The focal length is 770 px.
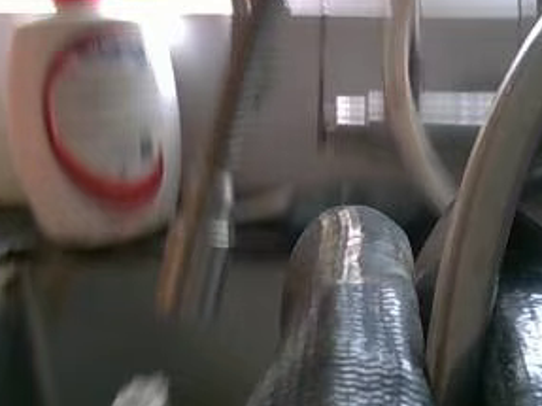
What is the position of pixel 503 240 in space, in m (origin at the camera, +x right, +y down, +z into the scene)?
(0.022, 0.004, 0.070)

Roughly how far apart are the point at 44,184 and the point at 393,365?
409 mm

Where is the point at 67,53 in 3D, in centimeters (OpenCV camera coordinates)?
(-10.8, -8.1, 42.2)

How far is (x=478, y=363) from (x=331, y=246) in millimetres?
18

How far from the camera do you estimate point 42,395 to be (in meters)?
0.47

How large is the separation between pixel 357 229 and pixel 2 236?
43.1 cm

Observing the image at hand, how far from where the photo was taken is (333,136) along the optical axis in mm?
416

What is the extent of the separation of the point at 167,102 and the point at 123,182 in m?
0.05

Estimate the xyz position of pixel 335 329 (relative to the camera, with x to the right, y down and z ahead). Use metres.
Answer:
(0.006, 0.011, 0.064)

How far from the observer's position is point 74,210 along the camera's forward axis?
446mm

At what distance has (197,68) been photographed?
0.47 meters

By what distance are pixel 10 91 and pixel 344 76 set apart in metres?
0.18

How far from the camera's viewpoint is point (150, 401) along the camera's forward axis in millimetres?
410

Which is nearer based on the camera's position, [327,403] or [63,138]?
[327,403]

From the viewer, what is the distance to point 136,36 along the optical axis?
0.43 m

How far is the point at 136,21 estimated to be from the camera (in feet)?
1.42

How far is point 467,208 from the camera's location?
0.07 meters

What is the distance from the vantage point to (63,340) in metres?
0.47

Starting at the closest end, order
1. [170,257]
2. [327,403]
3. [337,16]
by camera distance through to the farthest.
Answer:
[327,403], [170,257], [337,16]

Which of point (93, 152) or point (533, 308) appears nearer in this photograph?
point (533, 308)

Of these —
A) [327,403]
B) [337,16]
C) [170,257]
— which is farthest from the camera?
[337,16]

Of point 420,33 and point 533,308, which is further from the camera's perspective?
point 420,33
